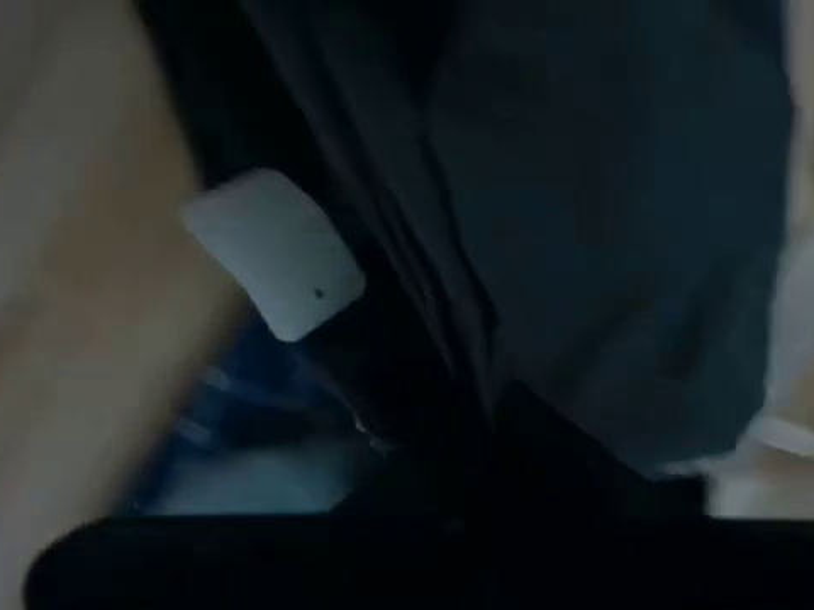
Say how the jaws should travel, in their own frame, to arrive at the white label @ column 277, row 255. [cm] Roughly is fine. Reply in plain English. The fingertips need to go 6 centimetres to the left, 1 centimetre up and 8 centimetres forward.
